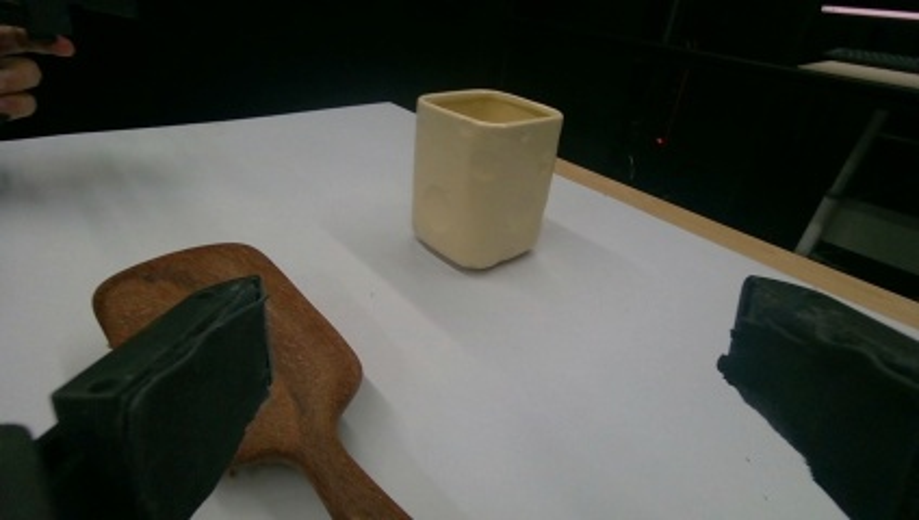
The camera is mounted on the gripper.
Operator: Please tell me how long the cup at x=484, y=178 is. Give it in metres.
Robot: About 0.141 m.
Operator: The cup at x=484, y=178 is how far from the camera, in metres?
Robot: About 0.301 m.
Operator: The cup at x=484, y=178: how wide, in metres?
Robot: About 0.098 m.
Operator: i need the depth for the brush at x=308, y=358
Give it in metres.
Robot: About 0.203 m.
